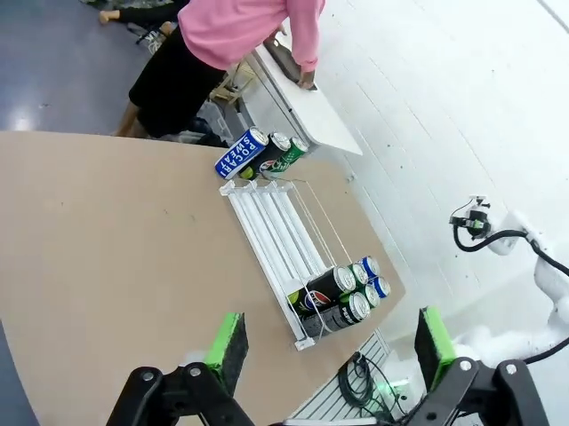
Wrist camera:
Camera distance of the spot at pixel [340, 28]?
2.18 m.
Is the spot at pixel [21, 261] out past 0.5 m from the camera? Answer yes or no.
No.
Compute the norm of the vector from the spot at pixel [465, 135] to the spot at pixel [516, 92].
0.47 m.
